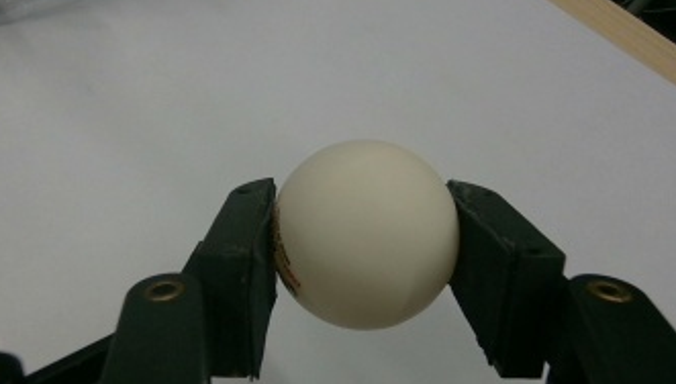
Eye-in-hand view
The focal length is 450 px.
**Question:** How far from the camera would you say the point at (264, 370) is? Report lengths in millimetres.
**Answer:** About 159 mm from the camera.

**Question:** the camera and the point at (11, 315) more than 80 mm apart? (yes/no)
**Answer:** yes

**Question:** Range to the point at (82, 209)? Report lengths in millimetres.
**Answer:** 177 mm or so.

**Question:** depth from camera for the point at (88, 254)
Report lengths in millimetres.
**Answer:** 168 mm, roughly.

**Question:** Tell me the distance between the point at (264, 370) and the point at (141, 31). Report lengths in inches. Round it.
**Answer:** It's about 7 in.

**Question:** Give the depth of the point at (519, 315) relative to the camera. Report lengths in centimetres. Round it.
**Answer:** 7 cm, roughly.

